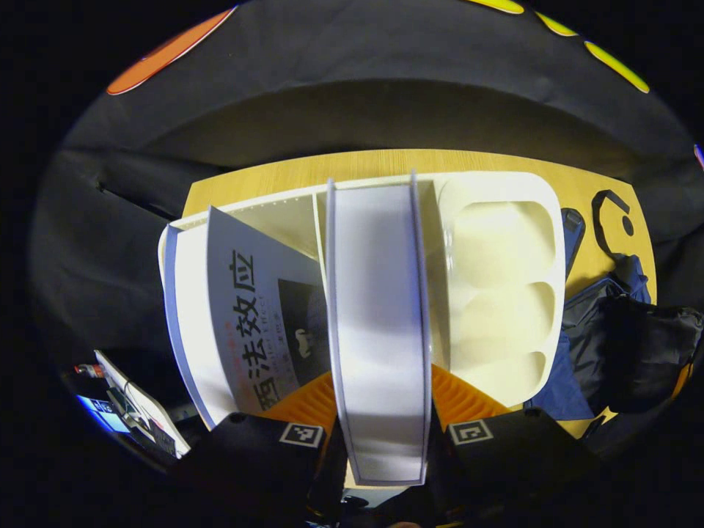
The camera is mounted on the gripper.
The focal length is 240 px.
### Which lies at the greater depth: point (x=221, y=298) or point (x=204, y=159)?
point (x=204, y=159)

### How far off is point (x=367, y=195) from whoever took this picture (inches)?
4.2 inches

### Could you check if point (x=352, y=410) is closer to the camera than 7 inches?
yes

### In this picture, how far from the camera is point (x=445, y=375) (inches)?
4.4 inches

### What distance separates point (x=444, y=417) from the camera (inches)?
2.8 inches

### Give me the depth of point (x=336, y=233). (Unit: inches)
4.1 inches

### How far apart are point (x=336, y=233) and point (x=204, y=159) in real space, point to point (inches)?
16.2 inches

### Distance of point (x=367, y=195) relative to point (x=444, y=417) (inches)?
4.7 inches

